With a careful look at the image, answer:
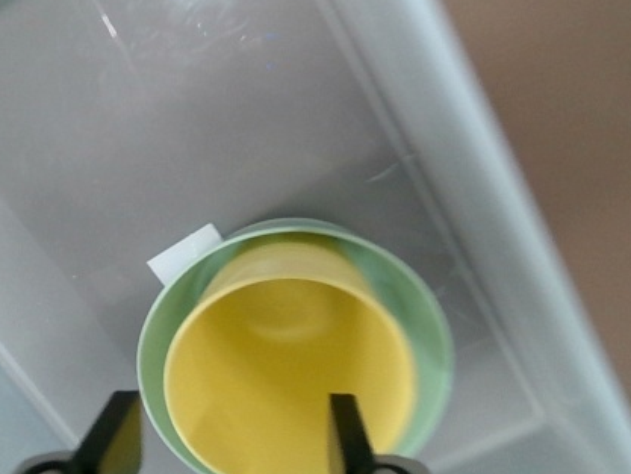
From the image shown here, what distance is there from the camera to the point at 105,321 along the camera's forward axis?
0.270 metres

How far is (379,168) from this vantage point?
0.247m

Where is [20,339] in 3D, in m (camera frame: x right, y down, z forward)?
(-0.141, 0.049, 0.272)

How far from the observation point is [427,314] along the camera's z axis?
228 millimetres

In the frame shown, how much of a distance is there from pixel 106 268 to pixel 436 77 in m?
0.164

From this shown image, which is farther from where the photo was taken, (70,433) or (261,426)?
(70,433)

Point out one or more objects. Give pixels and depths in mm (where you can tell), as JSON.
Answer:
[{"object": "clear bin", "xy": [85, 103]}, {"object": "cup", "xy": [282, 347], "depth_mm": 260}]

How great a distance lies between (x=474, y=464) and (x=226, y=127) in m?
0.207

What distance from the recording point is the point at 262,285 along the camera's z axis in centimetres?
25.6

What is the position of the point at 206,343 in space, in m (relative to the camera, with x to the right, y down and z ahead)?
(-0.044, 0.042, 0.237)

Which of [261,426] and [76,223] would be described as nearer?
[261,426]

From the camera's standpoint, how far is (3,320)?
0.268m

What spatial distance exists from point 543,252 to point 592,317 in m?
0.040

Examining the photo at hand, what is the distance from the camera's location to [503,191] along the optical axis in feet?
0.831

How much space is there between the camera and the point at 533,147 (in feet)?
0.799

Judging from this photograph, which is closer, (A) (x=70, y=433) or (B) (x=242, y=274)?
(B) (x=242, y=274)

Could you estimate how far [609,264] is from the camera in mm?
265
